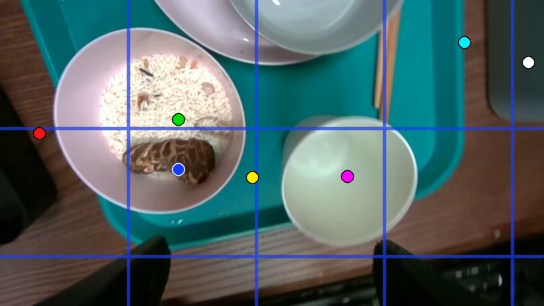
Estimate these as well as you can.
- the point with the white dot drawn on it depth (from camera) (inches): 7.7
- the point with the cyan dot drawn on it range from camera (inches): 8.8
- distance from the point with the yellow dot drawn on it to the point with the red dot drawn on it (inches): 6.9
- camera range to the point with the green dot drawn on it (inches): 8.0
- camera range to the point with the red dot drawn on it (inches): 8.6
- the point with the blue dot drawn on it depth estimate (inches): 7.8
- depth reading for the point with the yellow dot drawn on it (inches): 9.4
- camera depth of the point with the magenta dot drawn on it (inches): 8.0
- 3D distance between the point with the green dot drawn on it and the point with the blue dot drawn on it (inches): 1.5
